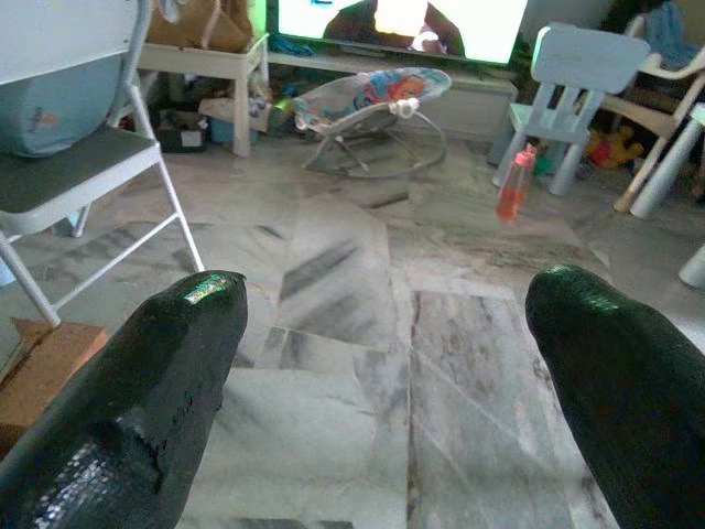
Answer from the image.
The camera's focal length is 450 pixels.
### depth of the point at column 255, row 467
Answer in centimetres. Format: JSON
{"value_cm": 84.9}

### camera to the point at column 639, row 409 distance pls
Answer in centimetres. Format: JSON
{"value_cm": 6.6}

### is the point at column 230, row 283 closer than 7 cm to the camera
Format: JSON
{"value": false}

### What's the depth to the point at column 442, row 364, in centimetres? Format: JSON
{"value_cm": 109.6}

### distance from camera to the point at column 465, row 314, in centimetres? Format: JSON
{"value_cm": 124.5}

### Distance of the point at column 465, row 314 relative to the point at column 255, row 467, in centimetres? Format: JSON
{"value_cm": 68.2}

